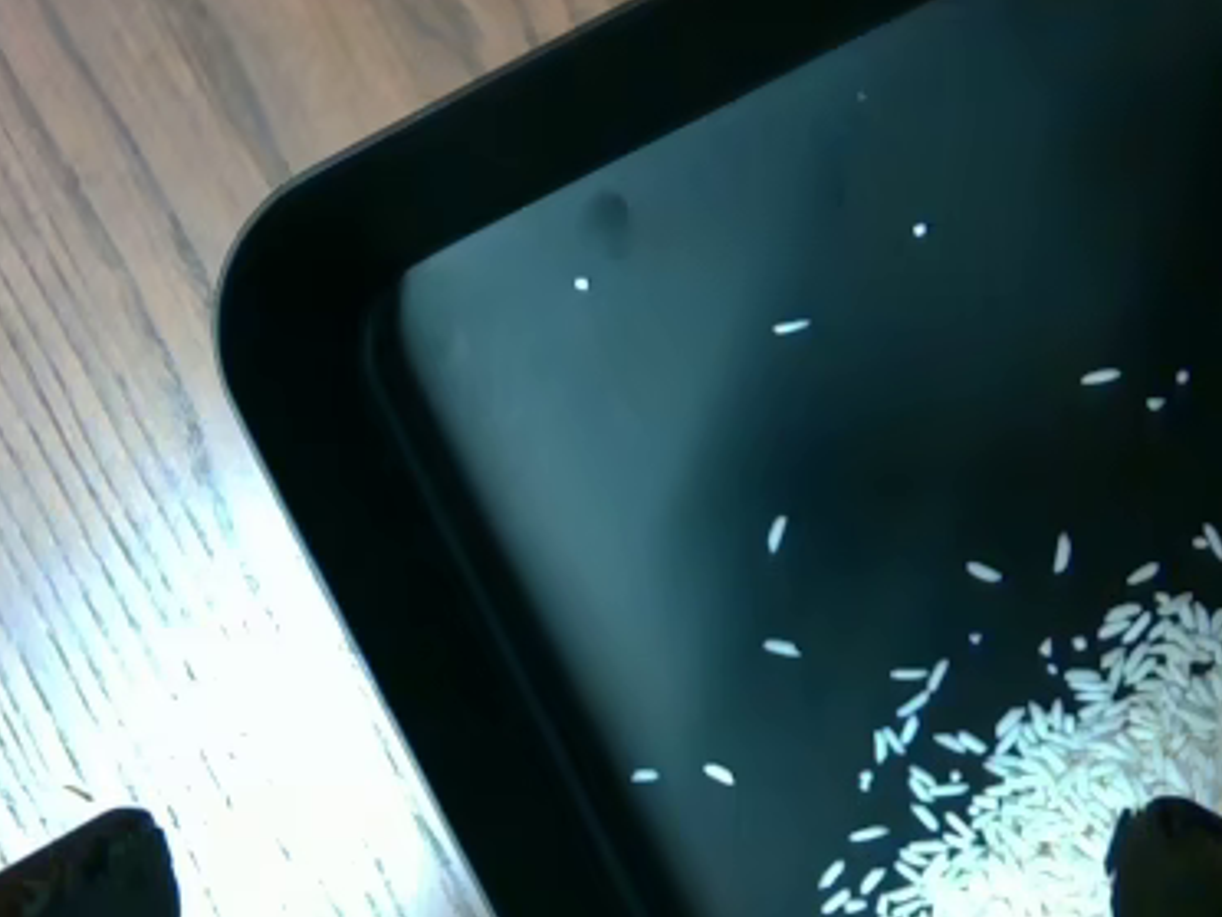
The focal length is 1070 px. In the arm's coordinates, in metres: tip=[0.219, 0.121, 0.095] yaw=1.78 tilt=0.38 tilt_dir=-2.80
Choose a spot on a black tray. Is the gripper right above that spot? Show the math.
Black tray: at (1194, 93)
Where the gripper would land: (658, 626)
Error right in the image ~ 0.091 m
Error up in the image ~ 0.094 m
Image right, in the arm's axes = (cos(yaw), sin(yaw)) = (cos(1.78), sin(1.78)) = (-0.208, 0.978)
Image up, in the arm's axes = (-sin(yaw), cos(yaw)) = (-0.978, -0.208)
Move = error right * image right + error up * image up = 0.091 * (-0.208, 0.978) + 0.094 * (-0.978, -0.208) = (-0.111, 0.069) m
Goal = tip + move = (0.219, 0.121) + (-0.111, 0.069) = (0.108, 0.190) m
Distance to move = sqrt((-0.111)**2 + 0.069**2) = 0.131 m
Lined up (within 0.02 m)? 0.131 >= 0.02, so no
